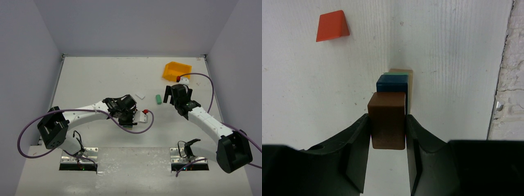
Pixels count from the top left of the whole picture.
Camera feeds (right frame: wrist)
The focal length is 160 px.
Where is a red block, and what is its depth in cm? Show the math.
Pixel: (332, 26)
Endpoints: (317, 28), (346, 22)
Span in the image = sqrt((346 - 317)^2 + (28 - 22)^2) = 30 px
Actual span: about 3.2 cm
Depth = focal length * actual span / span in the image = 160 * 3.2 / 30 = 17.1 cm
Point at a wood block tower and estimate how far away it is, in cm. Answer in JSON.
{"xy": [393, 85], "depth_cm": 14.7}
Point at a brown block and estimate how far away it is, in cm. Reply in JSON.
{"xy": [387, 116], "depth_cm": 12.8}
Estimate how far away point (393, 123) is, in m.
0.131
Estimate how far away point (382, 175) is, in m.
0.280
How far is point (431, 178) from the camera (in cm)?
5.5
